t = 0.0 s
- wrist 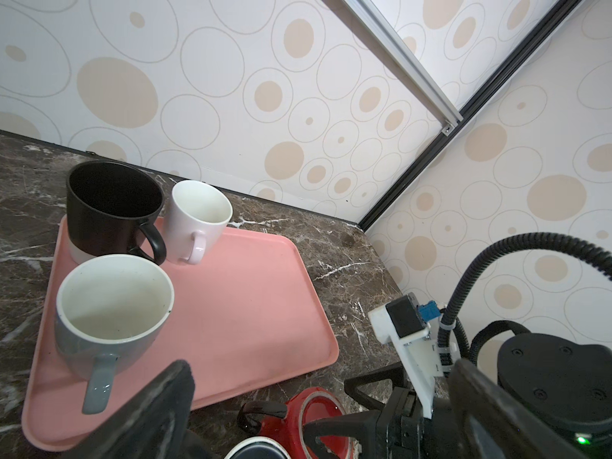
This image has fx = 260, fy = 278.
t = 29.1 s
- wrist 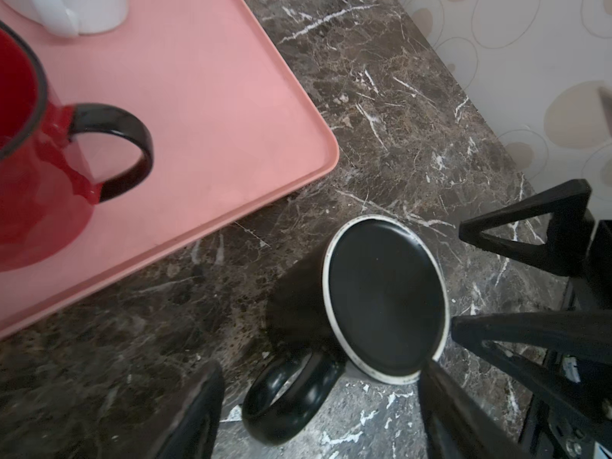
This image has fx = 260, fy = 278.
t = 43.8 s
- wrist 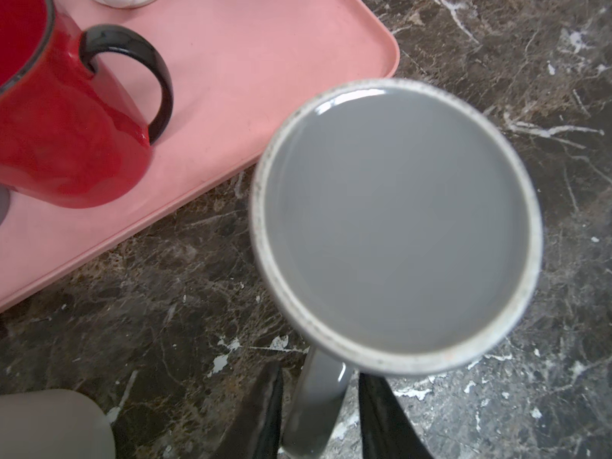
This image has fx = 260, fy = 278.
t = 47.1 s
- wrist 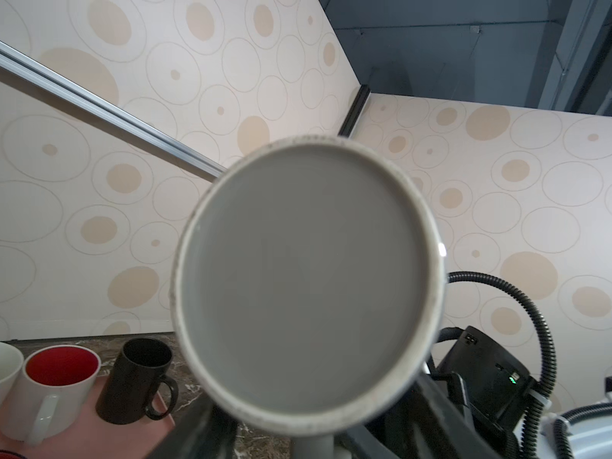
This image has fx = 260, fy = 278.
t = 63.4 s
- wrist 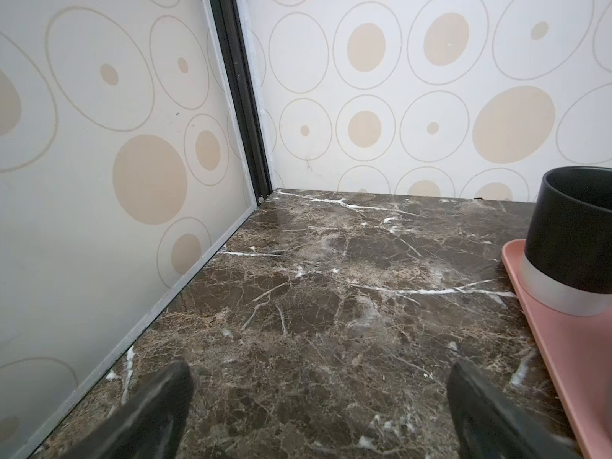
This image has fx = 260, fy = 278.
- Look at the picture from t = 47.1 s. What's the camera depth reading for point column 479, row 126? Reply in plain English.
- The distance from the camera to point column 479, row 126 is 0.70 meters.
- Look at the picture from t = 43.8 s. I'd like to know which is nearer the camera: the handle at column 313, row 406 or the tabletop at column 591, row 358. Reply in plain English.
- Of the handle at column 313, row 406 and the tabletop at column 591, row 358, the one in front from the camera's view is the handle.
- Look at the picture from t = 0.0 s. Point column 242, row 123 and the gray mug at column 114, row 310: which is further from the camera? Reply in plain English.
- From the camera's viewpoint, the farther of point column 242, row 123 and the gray mug at column 114, row 310 is point column 242, row 123.
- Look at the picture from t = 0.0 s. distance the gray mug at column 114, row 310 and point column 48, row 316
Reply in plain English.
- Measured point to point, the gray mug at column 114, row 310 and point column 48, row 316 are 0.06 meters apart.
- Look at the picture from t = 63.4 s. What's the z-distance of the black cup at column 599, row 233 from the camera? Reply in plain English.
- The image puts the black cup at column 599, row 233 at a depth of 0.17 meters.
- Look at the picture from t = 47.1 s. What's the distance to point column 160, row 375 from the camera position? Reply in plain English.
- Looking through the camera, point column 160, row 375 is about 0.45 meters away.
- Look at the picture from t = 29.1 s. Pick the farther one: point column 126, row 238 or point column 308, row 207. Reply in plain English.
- Between point column 126, row 238 and point column 308, row 207, the object deeper in the scene is point column 308, row 207.
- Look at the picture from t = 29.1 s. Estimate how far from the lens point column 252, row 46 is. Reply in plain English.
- The image puts point column 252, row 46 at a depth of 0.28 meters.
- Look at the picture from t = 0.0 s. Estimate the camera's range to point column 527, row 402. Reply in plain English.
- From where the picture was taken, point column 527, row 402 is about 0.14 meters away.
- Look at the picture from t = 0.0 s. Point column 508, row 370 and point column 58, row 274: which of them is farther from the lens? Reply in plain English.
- In terms of distance to the camera, between point column 508, row 370 and point column 58, row 274 the larger belongs to point column 58, row 274.
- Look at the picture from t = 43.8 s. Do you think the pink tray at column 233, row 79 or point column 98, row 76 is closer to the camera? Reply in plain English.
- Out of the pink tray at column 233, row 79 and point column 98, row 76, closest to the camera is point column 98, row 76.
